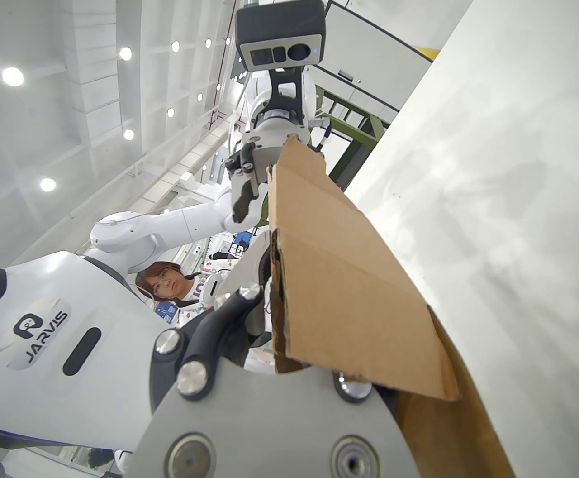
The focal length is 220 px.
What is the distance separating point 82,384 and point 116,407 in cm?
6.4

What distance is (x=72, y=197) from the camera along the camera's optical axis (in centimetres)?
382.3

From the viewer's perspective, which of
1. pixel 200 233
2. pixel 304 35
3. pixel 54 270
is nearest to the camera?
pixel 304 35

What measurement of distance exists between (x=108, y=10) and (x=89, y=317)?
522.1 centimetres

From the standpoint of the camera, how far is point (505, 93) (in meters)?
0.224

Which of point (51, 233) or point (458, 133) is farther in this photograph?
point (51, 233)

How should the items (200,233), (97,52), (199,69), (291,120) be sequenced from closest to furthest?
(291,120)
(200,233)
(97,52)
(199,69)

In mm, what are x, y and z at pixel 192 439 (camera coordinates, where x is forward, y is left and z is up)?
(46, 22, -50)

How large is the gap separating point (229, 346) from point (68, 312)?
383 mm

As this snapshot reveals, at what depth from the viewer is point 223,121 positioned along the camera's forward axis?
6.647m

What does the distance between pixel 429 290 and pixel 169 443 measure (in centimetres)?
29.0

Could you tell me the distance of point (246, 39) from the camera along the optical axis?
149 mm

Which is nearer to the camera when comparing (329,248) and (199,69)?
(329,248)

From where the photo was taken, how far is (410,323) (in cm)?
8.3

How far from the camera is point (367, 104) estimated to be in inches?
50.96

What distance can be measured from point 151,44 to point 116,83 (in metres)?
1.010

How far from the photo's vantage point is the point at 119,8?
312.3 centimetres

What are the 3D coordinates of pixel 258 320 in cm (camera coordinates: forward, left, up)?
(8.3, 1.1, -3.6)

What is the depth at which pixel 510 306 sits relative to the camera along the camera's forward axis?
167 millimetres

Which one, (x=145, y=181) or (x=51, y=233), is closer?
(x=51, y=233)

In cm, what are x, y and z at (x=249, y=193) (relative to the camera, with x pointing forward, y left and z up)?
(19.4, 3.2, 3.1)

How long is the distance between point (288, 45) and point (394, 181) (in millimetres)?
319

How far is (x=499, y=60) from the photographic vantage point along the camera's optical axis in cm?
23.9
